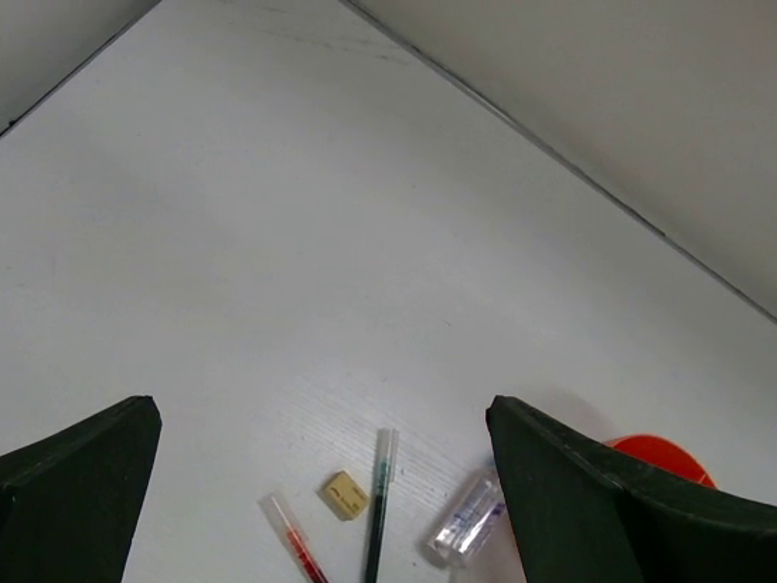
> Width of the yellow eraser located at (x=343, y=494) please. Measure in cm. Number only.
3.4
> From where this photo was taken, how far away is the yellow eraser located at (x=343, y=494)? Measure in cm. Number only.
42.3
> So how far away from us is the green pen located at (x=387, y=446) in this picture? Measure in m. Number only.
0.459
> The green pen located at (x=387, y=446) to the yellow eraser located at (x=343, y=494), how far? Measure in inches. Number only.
2.3
